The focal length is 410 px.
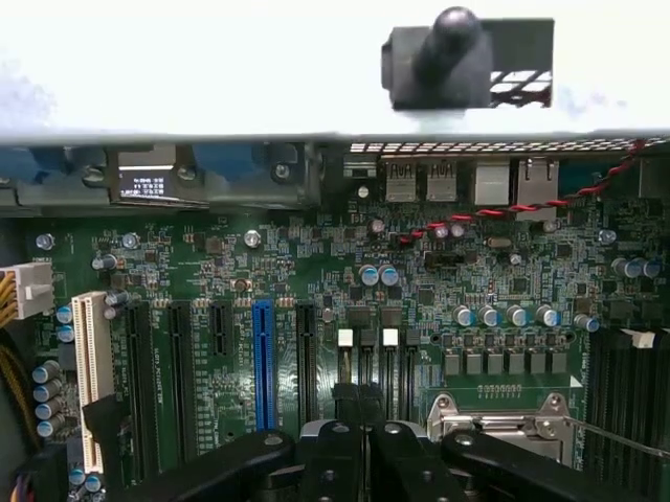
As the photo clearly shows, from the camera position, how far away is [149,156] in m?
0.09

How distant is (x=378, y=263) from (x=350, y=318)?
0.03 metres

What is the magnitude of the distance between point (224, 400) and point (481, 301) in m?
0.14

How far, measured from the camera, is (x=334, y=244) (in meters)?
0.20

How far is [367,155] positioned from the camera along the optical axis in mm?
162

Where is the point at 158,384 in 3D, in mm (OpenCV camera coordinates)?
(-88, 65, 206)

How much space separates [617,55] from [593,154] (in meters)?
0.14

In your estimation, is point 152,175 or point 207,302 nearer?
point 152,175

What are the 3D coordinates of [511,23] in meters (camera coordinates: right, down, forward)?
(0.021, -0.027, 0.047)

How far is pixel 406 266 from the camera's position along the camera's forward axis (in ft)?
0.66

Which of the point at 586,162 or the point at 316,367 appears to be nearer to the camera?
the point at 586,162

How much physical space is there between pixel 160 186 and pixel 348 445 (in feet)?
0.24

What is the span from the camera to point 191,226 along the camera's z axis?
0.20 m

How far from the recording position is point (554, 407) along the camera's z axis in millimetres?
206

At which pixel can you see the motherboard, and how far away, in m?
(263, 272), 0.201 m

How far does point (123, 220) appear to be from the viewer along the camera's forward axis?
199 mm

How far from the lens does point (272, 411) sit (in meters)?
0.20

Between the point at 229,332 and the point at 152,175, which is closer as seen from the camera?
the point at 152,175
